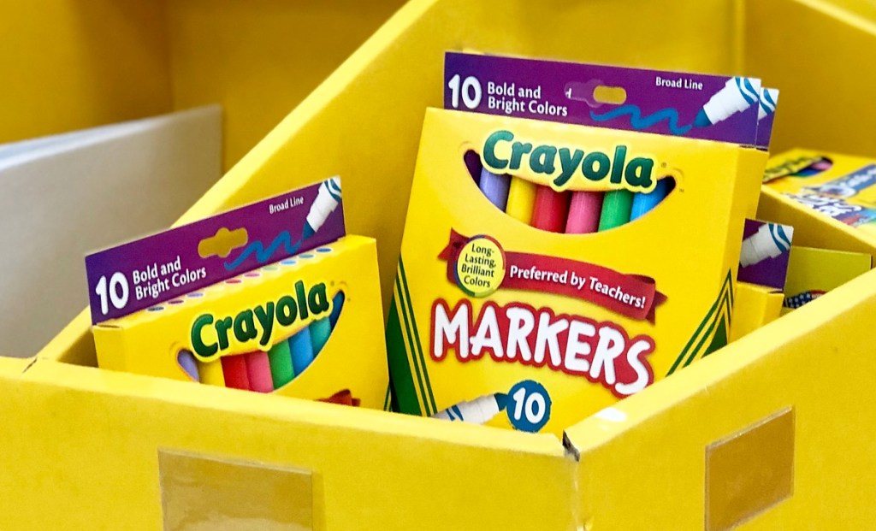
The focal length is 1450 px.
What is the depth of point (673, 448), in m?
0.485
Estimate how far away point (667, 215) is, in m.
0.597
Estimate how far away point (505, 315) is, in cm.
61.6
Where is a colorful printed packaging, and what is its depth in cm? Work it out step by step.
Position in the image: (555, 286)
Edge pixels: (390, 354), (763, 160)
Size in the image = √((763 − 390)² + (354 − 160)²) = 420 px
Physical size ≈ 17.7 cm
Depth = focal length × physical size / size in the image = 1450 × 17.7 / 420 = 61.1 cm
